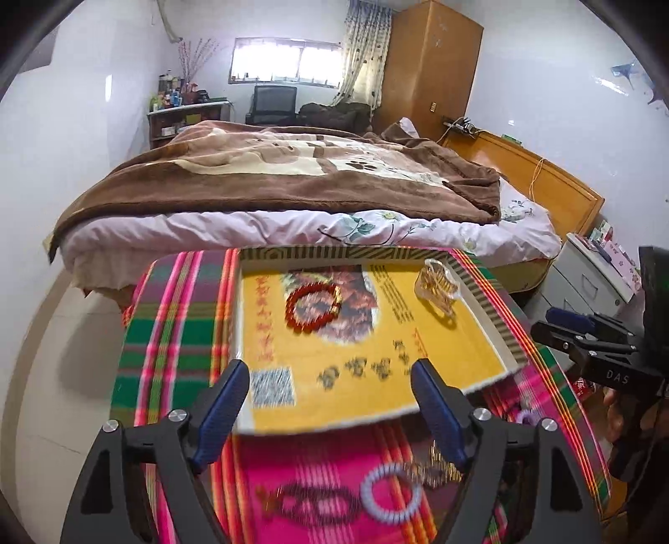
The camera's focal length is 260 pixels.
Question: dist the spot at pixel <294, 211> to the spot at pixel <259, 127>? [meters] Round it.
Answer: Around 1.42 meters.

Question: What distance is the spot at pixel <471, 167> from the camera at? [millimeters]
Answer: Looks like 1207 millimeters.

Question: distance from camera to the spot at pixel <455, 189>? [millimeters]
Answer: 1035 millimeters.

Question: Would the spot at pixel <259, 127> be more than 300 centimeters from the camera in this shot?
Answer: No

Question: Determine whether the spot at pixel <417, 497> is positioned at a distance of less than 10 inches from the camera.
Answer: Yes

